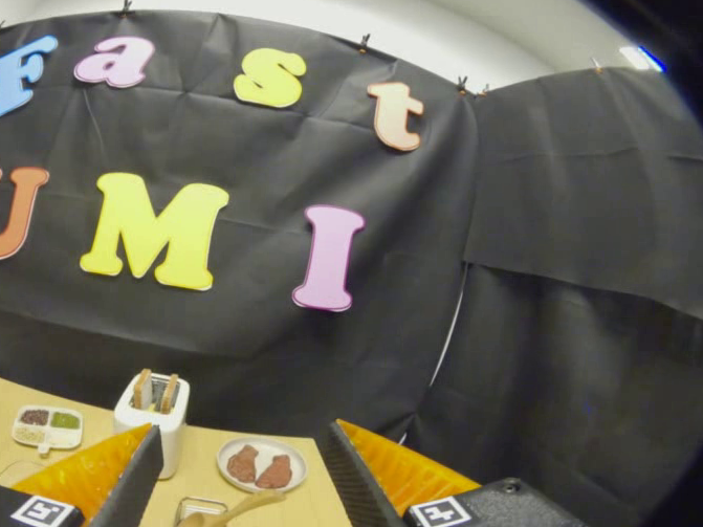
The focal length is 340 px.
Of the surface at <131, 278> and the surface at <436, 91>, which sits deeper in the scene?
Answer: Looking at the surface at <131, 278> and the surface at <436, 91>, the one further back is the surface at <436, 91>.
Tell me if the surface at <206, 443> is beyond 44 cm from the camera.
Answer: Yes
How far back from the lens is the surface at <469, 249> (cm)?
Answer: Seen from the camera, the surface at <469, 249> lies at a depth of 105.0 cm.
Give me the range from the camera to the surface at <341, 309>. In cm, please.
Answer: The surface at <341, 309> has a depth from the camera of 88.5 cm.
In three-dimensional space, how far apart are the surface at <436, 91> and the surface at <131, 278> (cm)?
Answer: A straight line from the surface at <436, 91> to the surface at <131, 278> would be 124.2 cm long.
I'm checking: the surface at <253, 379> further than 100 cm from the camera?
Answer: No
Please report the distance between the lens and the surface at <72, 254>. In cm, please.
Answer: The distance between the lens and the surface at <72, 254> is 63.4 cm.
